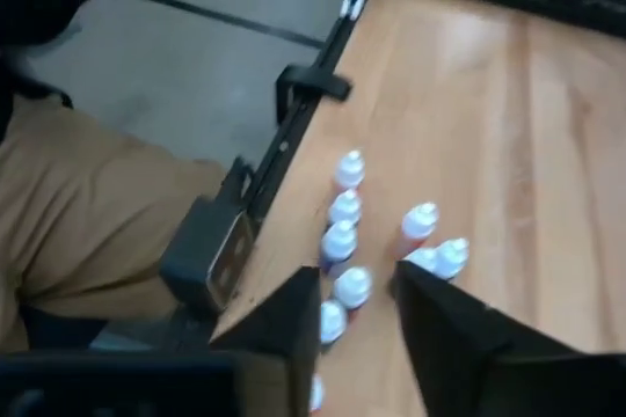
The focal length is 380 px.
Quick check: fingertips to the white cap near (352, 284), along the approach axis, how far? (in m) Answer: Roughly 0.070 m ahead of the tips.
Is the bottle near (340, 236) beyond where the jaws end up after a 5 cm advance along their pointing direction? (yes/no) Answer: yes
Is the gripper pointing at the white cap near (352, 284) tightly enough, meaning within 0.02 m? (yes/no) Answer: no
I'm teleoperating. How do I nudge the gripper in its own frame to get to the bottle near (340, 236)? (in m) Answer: The TCP reaches the bottle near (340, 236) after a tool-frame translation of 0.002 m left, 0.028 m down and 0.086 m forward.
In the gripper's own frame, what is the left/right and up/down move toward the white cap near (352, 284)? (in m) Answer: It's 0.004 m right and 0.047 m down in the gripper's frame.
